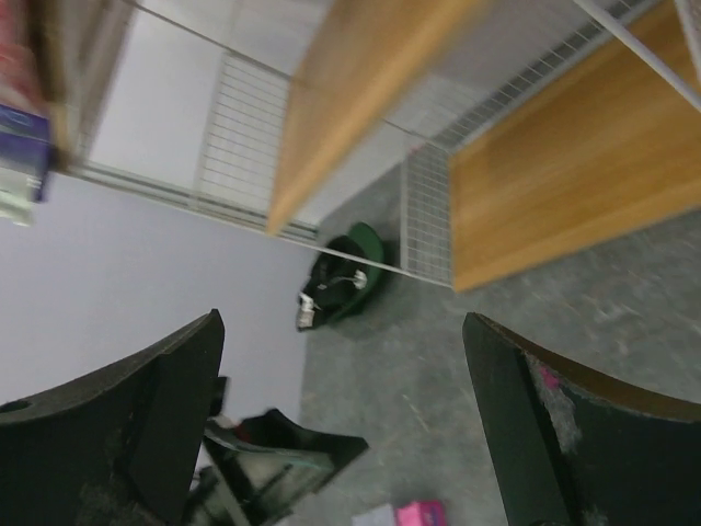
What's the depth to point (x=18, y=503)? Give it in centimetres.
6.0
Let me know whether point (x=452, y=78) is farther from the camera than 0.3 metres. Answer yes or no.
Yes.
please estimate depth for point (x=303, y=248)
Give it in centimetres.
101.7
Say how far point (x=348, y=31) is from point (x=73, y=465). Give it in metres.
0.316
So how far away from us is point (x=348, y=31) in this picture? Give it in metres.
0.308
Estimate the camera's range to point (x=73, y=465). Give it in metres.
0.068
